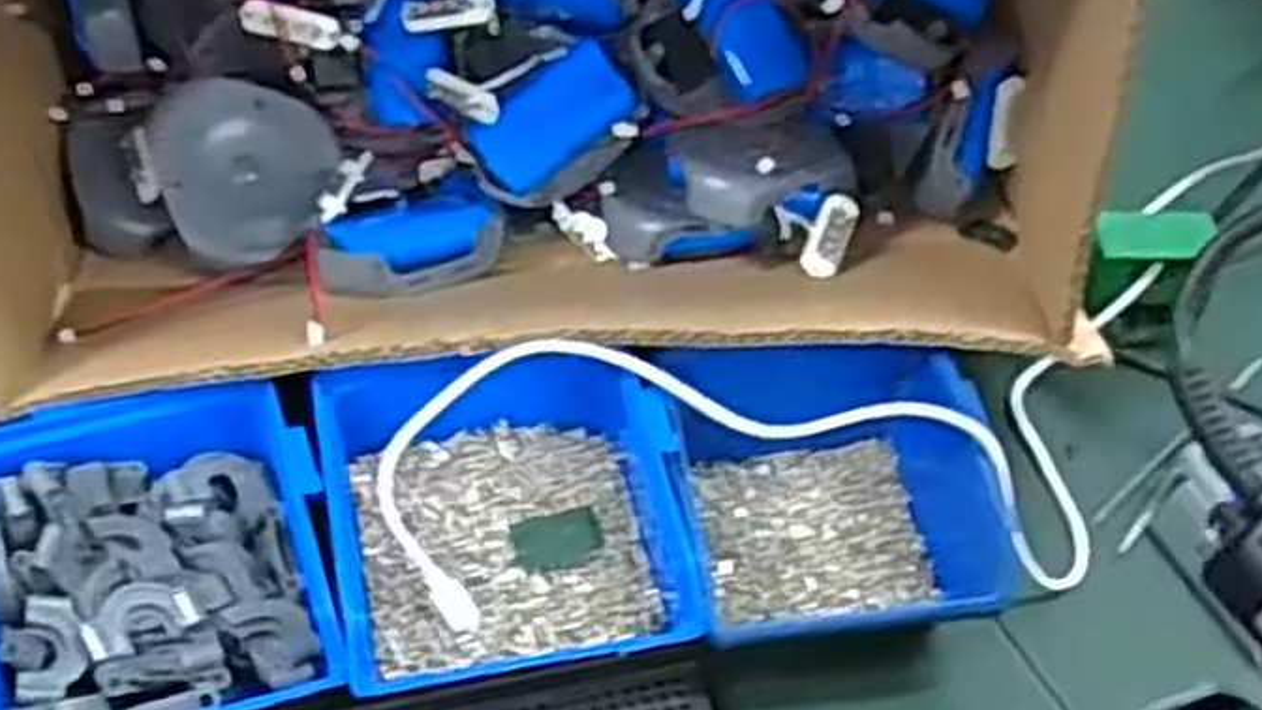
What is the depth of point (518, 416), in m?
0.482
